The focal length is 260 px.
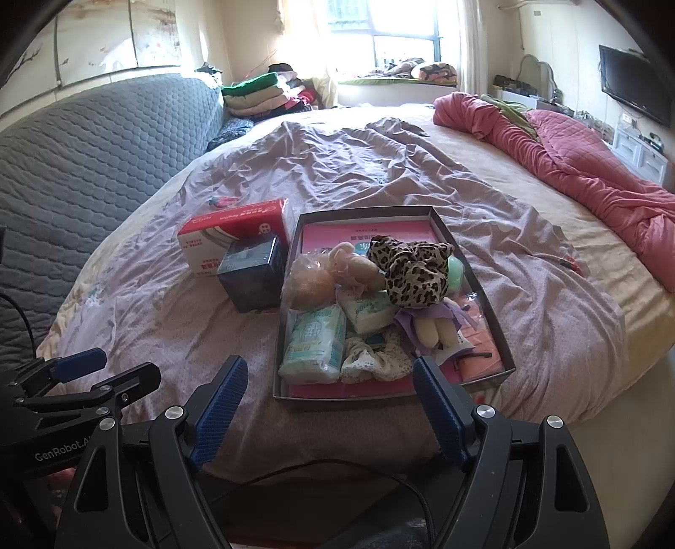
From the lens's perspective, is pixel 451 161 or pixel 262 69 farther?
pixel 262 69

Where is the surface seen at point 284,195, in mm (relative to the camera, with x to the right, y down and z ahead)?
(-109, -211, 557)

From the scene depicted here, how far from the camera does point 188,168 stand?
0.915 meters

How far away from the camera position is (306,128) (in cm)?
79.7

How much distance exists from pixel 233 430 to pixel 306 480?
0.094m

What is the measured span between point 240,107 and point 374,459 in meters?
2.129

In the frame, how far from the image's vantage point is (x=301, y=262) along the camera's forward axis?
0.882 ft

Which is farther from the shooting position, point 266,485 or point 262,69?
point 262,69

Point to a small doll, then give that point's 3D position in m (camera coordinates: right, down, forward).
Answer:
(435, 327), at (0.089, 0.034, 0.213)

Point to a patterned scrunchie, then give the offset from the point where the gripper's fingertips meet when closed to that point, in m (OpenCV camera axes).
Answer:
(376, 363), offset (0.034, 0.024, 0.076)

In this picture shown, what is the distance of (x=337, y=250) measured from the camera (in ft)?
0.906

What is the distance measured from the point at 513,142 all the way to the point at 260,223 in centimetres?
90.2

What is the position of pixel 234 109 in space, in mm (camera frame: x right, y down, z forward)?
(-736, -1348, 1510)

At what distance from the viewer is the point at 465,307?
0.853 ft

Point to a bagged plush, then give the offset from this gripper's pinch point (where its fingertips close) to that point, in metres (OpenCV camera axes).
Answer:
(308, 283), offset (-0.025, -0.042, 0.132)

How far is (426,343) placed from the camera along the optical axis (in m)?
0.211

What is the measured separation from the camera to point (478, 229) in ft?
1.219

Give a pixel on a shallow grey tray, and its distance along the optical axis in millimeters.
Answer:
[494,329], 233 millimeters

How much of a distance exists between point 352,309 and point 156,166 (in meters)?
1.088

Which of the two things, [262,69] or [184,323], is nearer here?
[184,323]

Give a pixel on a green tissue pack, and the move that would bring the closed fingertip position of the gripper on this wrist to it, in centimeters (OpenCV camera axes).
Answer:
[314, 346], offset (-1.7, 1.4, 9.7)

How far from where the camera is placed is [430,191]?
0.507 meters

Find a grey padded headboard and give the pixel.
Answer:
(85,169)
